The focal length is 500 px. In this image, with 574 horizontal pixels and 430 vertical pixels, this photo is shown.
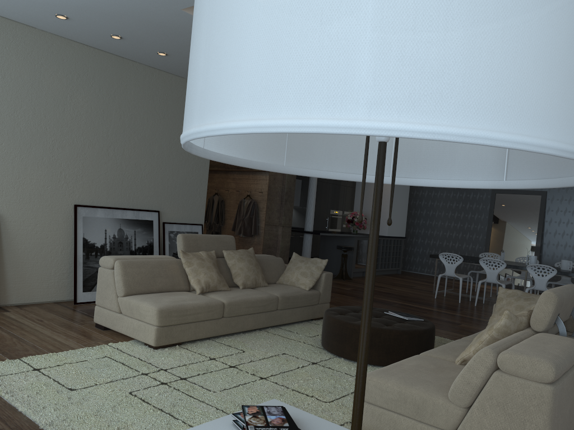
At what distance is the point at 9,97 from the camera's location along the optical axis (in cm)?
518

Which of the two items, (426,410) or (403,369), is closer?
(426,410)

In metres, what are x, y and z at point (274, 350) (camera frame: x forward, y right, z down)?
(4.47, -0.11, 1.22)

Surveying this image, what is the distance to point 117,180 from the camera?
6201mm

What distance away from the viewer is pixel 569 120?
0.57 m

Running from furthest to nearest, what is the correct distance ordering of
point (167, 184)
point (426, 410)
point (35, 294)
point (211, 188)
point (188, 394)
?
1. point (211, 188)
2. point (167, 184)
3. point (35, 294)
4. point (188, 394)
5. point (426, 410)

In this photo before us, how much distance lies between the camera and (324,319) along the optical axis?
4685mm

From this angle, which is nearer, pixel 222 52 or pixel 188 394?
pixel 222 52

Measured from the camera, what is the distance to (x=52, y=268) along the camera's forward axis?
5657mm

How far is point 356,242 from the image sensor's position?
10.7 m

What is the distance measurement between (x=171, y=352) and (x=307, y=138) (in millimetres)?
3372

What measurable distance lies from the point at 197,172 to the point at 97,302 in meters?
2.88

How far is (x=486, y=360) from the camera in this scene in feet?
8.03

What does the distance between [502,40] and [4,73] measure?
571 centimetres

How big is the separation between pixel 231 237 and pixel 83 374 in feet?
8.46

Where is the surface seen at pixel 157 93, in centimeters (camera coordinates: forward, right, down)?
(655, -171, -161)

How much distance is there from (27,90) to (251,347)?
3.62m

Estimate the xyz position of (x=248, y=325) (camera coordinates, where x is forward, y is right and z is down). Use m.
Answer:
(5.00, -0.39, 1.11)

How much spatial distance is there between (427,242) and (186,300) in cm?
960

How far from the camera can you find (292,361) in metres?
4.18

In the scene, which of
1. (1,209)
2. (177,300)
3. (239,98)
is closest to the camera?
(239,98)

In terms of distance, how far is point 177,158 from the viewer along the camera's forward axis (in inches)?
271

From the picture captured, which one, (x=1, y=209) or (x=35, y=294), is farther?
(x=35, y=294)
